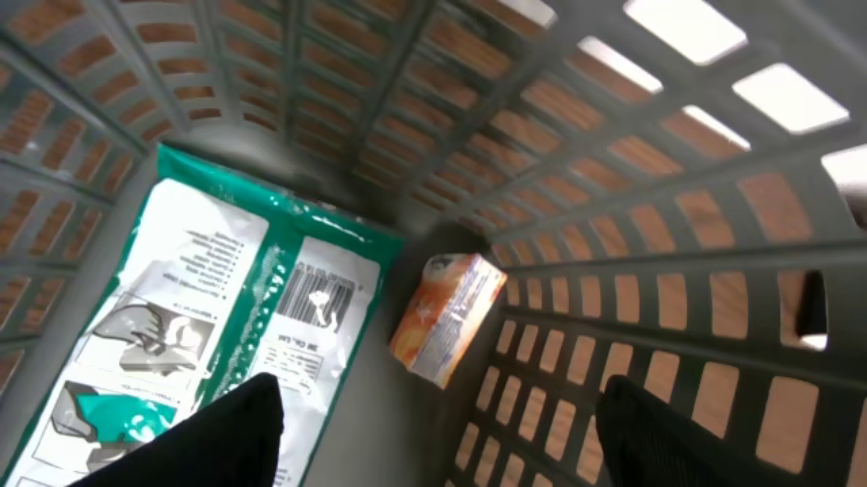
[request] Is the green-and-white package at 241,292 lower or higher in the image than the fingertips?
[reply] higher
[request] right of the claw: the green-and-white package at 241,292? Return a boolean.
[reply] false
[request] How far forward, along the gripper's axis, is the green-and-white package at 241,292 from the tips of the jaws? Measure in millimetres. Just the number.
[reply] 128
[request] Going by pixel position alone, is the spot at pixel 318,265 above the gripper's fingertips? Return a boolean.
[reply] true
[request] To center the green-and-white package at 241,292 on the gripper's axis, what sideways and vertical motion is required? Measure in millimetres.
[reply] left by 104 / down by 55
